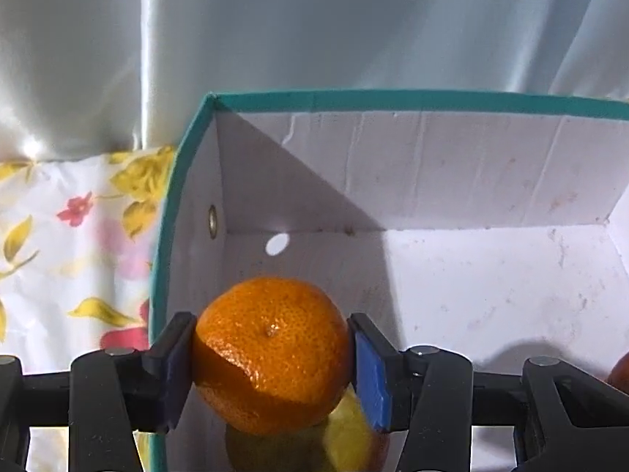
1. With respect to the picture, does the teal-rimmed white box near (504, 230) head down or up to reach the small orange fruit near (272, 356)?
Down.
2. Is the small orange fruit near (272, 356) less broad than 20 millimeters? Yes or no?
No.
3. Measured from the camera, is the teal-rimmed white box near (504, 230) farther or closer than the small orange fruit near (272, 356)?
Farther.
